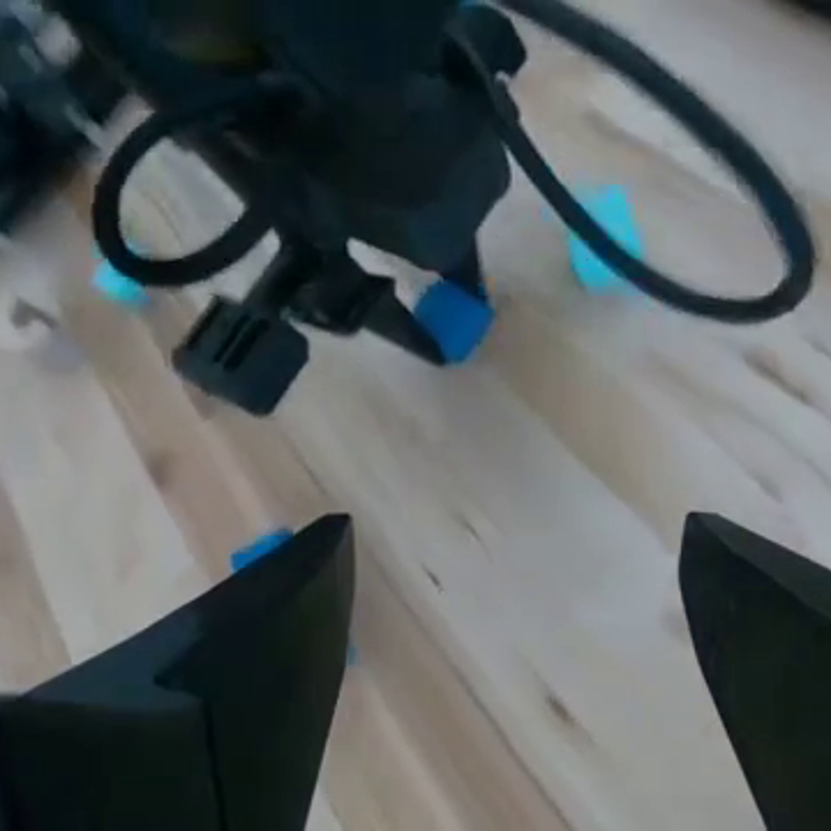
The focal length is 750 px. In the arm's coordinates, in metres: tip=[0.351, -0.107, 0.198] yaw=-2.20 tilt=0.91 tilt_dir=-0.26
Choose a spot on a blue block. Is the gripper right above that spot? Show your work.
Blue block: at (453, 315)
Going straight down, the gripper lands at: (711, 703)
Offset right in the picture ~ -0.079 m
Offset up in the picture ~ 0.160 m
Picture right, in the arm's axes = (cos(yaw), sin(yaw)) = (cos(-2.20), sin(-2.20)) = (-0.589, -0.808)
Picture up, in the arm's axes = (-sin(yaw), cos(yaw)) = (0.808, -0.589)
Move = offset right * picture right + offset up * picture up = -0.079 * (-0.589, -0.808) + 0.160 * (0.808, -0.589) = (0.176, -0.030) m
Goal = tip + move = (0.351, -0.107) + (0.176, -0.030) = (0.527, -0.137) m
Distance to move = sqrt(0.176**2 + (-0.030)**2) = 0.179 m
Lined up (within 0.02 m)? 0.179 >= 0.02, so no
